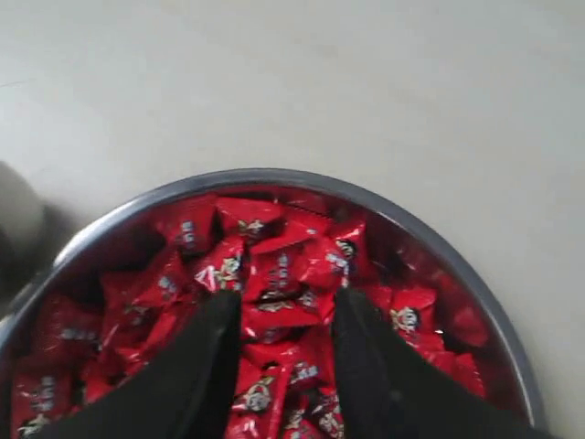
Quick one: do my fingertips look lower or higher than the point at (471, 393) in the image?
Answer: higher
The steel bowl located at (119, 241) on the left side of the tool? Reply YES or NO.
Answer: YES
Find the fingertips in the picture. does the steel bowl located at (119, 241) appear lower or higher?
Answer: higher
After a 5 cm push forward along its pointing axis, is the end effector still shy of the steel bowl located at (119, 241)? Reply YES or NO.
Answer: YES
